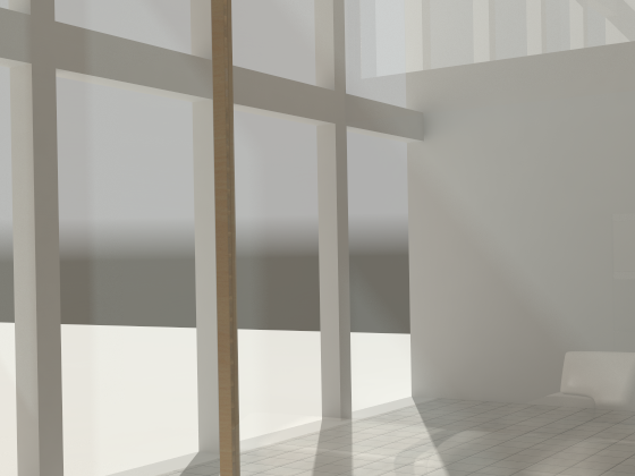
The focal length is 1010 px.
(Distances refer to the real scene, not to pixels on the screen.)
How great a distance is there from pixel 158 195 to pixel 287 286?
62cm

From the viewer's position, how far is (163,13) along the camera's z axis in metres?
3.37

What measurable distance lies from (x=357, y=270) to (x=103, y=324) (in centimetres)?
106

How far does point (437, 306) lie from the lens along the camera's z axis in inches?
110

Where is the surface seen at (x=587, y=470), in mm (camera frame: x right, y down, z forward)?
(683, 590, 2573)

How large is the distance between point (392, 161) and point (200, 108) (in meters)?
0.75

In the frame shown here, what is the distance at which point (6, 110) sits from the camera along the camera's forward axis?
379 cm

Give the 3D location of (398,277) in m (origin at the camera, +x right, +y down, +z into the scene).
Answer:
(0.23, 0.11, 2.86)

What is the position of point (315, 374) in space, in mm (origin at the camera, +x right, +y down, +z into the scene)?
(-6, 410, 3007)

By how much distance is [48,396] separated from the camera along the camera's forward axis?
3.66 m

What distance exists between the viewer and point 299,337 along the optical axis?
120 inches

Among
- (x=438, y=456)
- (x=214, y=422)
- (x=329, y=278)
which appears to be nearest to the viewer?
(x=438, y=456)

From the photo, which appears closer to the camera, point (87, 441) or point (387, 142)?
point (387, 142)

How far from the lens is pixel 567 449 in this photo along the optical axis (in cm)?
260

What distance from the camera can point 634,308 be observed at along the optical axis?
2.52 meters

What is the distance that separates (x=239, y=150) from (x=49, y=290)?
3.31 feet

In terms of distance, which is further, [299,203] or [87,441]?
[87,441]

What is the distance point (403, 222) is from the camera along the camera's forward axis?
286 cm

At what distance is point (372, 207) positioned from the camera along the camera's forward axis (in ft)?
9.56

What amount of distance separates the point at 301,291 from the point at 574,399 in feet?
2.85

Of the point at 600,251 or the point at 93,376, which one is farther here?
the point at 93,376

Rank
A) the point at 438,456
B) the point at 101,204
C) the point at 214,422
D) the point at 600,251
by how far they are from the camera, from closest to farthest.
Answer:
the point at 600,251 → the point at 438,456 → the point at 214,422 → the point at 101,204

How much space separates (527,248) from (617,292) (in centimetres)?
26
